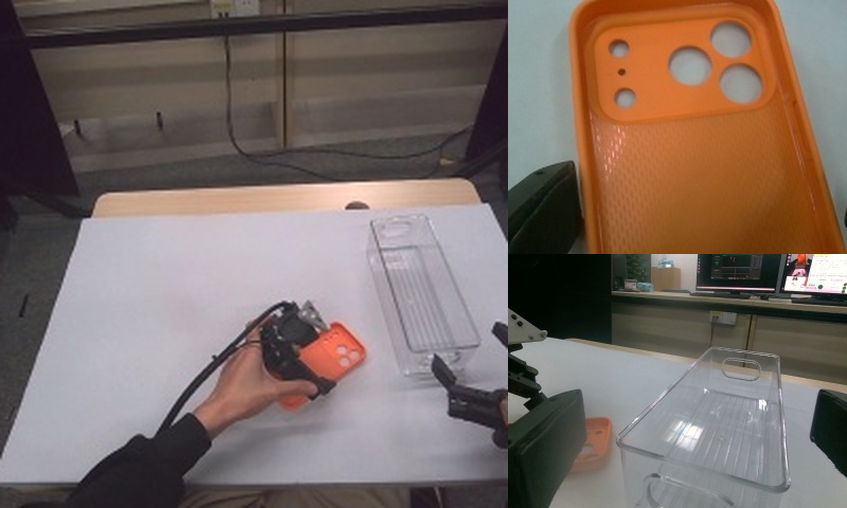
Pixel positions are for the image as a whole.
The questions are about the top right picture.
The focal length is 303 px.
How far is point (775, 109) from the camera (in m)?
0.112
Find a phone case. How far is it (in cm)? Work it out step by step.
Location: (703, 176)
Edge pixels: (581, 172), (817, 149)
Apparent size = sqrt((817 - 581)**2 + (172 - 149)**2) = 237 px
Physical size ~ 7.7 cm
Distance = focal length * physical size / apparent size = 303 * 7.7 / 237 = 9.8 cm
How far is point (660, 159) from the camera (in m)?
0.103
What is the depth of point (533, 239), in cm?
6.3
